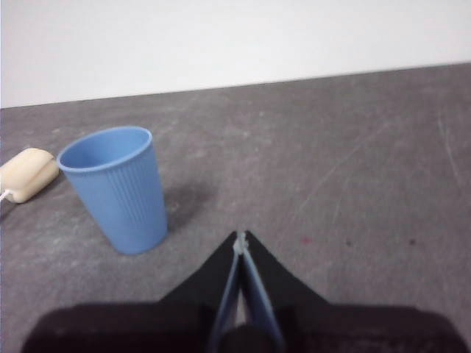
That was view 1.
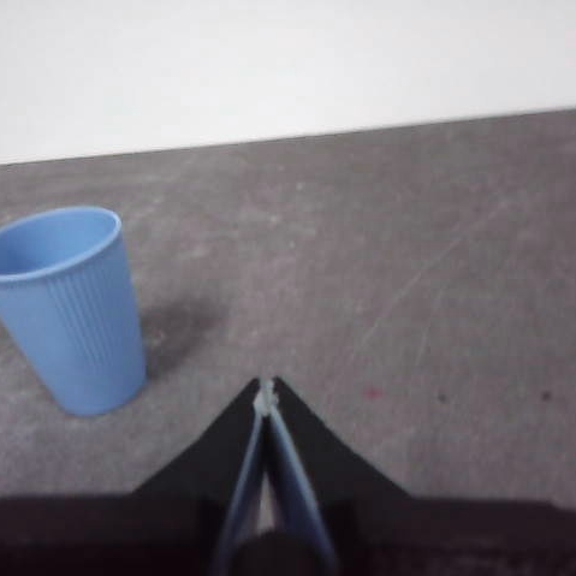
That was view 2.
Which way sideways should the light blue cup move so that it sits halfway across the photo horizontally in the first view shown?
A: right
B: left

A: right

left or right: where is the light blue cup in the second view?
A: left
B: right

A: left

